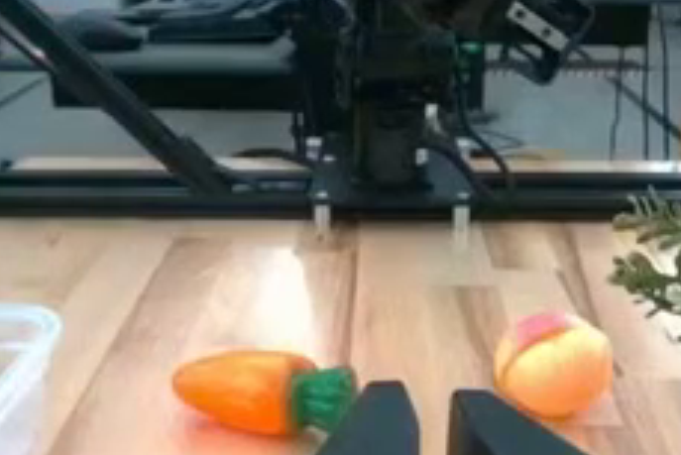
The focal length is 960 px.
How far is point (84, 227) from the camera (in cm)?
75.4
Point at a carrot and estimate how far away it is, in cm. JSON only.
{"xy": [257, 391], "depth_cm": 44.6}
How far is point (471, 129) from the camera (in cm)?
78.6
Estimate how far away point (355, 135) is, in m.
0.751
